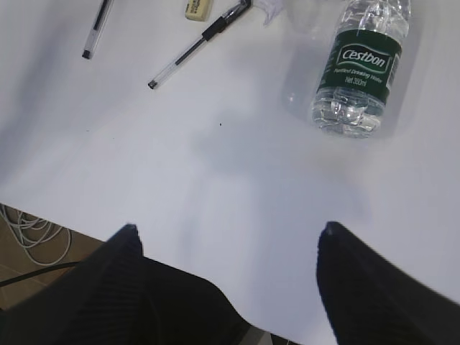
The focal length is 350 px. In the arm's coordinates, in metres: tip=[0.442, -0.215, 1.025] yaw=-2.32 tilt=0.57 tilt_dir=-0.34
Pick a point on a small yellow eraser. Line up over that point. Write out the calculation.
Small yellow eraser: pixel (197, 11)
Going straight down, the gripper lands at: (283, 205)
Offset right in the image ~ -0.092 m
Offset up in the image ~ 0.216 m
Image right, in the arm's axes = (cos(yaw), sin(yaw)) = (cos(-2.32), sin(-2.32)) = (-0.681, -0.732)
Image up, in the arm's axes = (-sin(yaw), cos(yaw)) = (0.732, -0.681)
Move = offset right * image right + offset up * image up = -0.092 * (-0.681, -0.732) + 0.216 * (0.732, -0.681) = (0.221, -0.080) m
Goal = tip + move = (0.442, -0.215) + (0.221, -0.080) = (0.663, -0.295) m
Distance to move = sqrt(0.221**2 + (-0.080)**2) = 0.235 m
Lined up before moving (within 0.02 m)? 0.235 >= 0.02, so no
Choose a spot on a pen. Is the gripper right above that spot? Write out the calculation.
Pen: pixel (96, 29)
Going straight down, the gripper lands at: (283, 205)
Offset right in the image ~ -0.224 m
Offset up in the image ~ 0.215 m
Image right, in the arm's axes = (cos(yaw), sin(yaw)) = (cos(-2.32), sin(-2.32)) = (-0.681, -0.732)
Image up, in the arm's axes = (-sin(yaw), cos(yaw)) = (0.732, -0.681)
Move = offset right * image right + offset up * image up = -0.224 * (-0.681, -0.732) + 0.215 * (0.732, -0.681) = (0.310, 0.018) m
Goal = tip + move = (0.442, -0.215) + (0.310, 0.018) = (0.752, -0.197) m
Distance to move = sqrt(0.310**2 + 0.018**2) = 0.311 m
Lined up (within 0.02 m)? 0.311 >= 0.02, so no
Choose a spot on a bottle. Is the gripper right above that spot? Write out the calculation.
Bottle: pixel (355, 84)
Going straight down, the gripper lands at: (283, 205)
Offset right in the image ~ 0.066 m
Offset up in the image ~ 0.102 m
Image right, in the arm's axes = (cos(yaw), sin(yaw)) = (cos(-2.32), sin(-2.32)) = (-0.681, -0.732)
Image up, in the arm's axes = (-sin(yaw), cos(yaw)) = (0.732, -0.681)
Move = offset right * image right + offset up * image up = 0.066 * (-0.681, -0.732) + 0.102 * (0.732, -0.681) = (0.030, -0.118) m
Goal = tip + move = (0.442, -0.215) + (0.030, -0.118) = (0.472, -0.333) m
Distance to move = sqrt(0.030**2 + (-0.118)**2) = 0.122 m
Lined up (within 0.02 m)? 0.122 >= 0.02, so no
